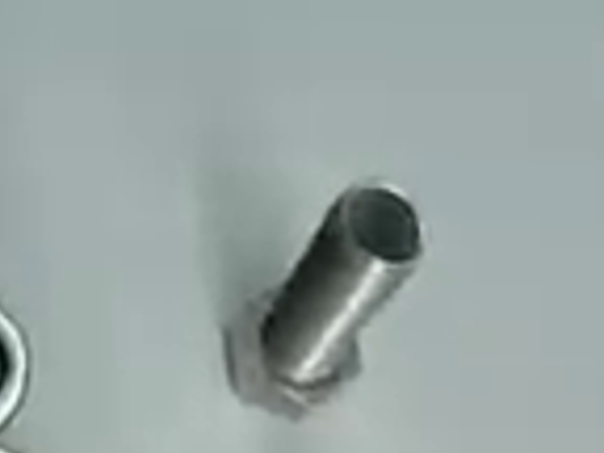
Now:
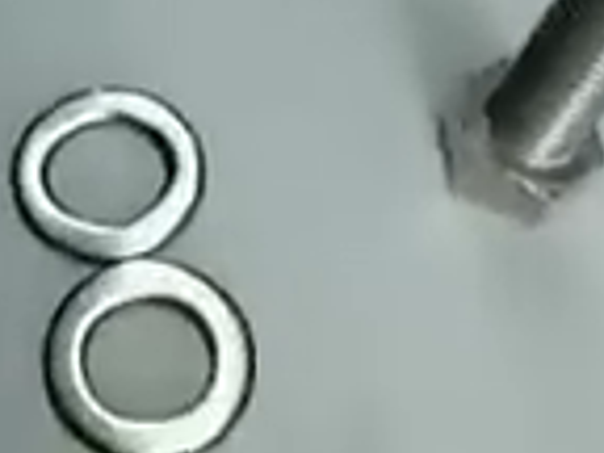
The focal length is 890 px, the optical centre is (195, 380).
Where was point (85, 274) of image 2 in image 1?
out of view
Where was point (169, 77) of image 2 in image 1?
[9, 282]
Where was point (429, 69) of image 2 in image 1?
[222, 284]
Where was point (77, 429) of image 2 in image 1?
out of view
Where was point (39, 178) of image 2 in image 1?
out of view
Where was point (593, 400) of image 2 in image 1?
out of view
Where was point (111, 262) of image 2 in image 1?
out of view
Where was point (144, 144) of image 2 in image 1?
out of view
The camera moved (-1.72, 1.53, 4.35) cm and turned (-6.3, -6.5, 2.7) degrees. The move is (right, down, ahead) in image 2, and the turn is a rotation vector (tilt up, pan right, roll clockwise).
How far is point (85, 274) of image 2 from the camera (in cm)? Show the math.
Same point in image 1: out of view, so can't triangulate
Depth by eye: about 15.5 cm
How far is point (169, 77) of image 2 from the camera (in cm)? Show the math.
Same point in image 1: (9, 282)
Lens distortion: too large to triangulate
Depth by eye: about 16.7 cm
